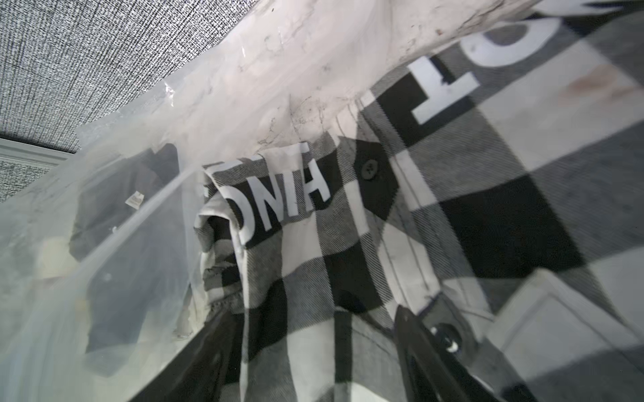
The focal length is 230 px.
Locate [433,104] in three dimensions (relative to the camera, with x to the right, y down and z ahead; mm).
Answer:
(69, -49, 129)

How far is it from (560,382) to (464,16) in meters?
0.193

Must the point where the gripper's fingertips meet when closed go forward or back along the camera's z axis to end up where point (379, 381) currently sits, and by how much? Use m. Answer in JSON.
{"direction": "forward", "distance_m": 0.026}

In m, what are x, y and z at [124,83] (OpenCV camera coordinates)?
(-0.377, -0.208, 0.448)

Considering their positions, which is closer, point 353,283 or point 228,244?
point 353,283

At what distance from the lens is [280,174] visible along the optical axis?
0.176 meters

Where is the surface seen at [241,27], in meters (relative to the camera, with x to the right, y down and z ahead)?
(-0.100, -0.218, 0.313)

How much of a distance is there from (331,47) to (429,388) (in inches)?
9.49

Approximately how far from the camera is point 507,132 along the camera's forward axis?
108mm

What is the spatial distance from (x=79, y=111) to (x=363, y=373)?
28.51 inches

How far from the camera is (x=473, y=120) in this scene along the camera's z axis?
11.7cm

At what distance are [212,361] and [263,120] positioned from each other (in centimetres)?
22.6

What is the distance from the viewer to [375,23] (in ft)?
0.632

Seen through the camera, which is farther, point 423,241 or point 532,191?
point 423,241

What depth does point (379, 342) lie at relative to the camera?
0.412 ft

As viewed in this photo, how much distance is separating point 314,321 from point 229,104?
271 millimetres

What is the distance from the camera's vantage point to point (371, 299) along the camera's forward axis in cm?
13.2

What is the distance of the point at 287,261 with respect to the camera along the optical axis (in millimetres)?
165

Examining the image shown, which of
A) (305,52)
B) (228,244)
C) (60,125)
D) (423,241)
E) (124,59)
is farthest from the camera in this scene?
(60,125)

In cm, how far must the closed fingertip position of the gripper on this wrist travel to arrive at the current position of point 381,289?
5.1

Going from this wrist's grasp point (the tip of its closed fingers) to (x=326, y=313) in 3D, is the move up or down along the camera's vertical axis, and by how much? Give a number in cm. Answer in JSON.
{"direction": "down", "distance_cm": 2.0}

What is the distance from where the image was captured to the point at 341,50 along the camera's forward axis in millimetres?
209

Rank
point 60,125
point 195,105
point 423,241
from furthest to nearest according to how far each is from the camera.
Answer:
1. point 60,125
2. point 195,105
3. point 423,241

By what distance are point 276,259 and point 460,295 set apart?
0.365 feet

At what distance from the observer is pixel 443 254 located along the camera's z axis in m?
0.117

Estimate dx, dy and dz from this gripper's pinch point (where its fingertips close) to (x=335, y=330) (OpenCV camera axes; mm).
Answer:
(13, 28, 45)

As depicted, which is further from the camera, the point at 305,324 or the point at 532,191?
the point at 305,324
